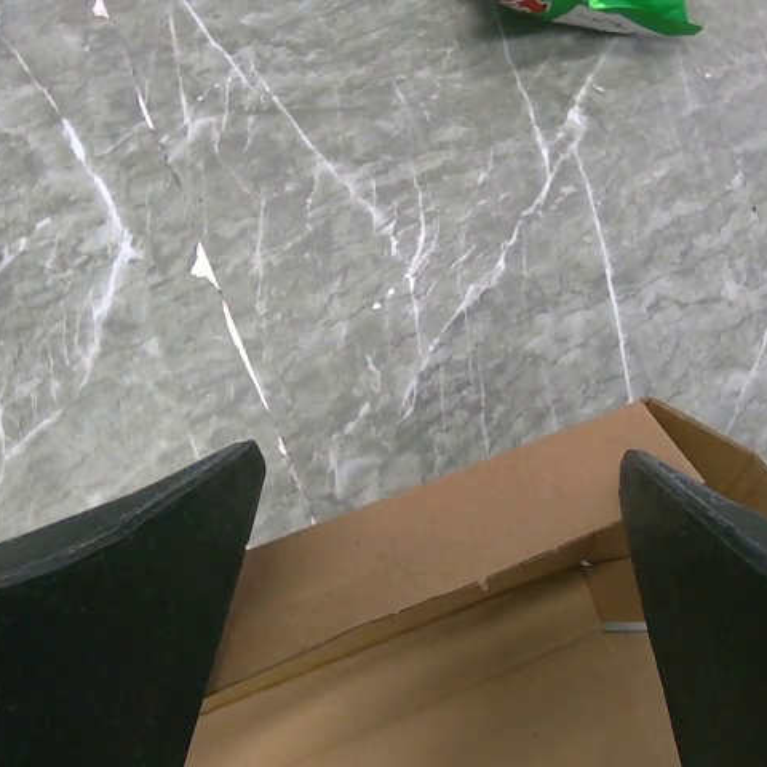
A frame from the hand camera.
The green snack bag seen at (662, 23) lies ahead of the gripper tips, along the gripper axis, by 338 millimeters.
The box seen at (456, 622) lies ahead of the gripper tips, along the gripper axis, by 11 millimeters.
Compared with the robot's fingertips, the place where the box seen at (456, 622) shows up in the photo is lower.
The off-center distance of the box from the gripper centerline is 3 millimeters to the right.
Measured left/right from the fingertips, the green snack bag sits 125 millimeters to the right.
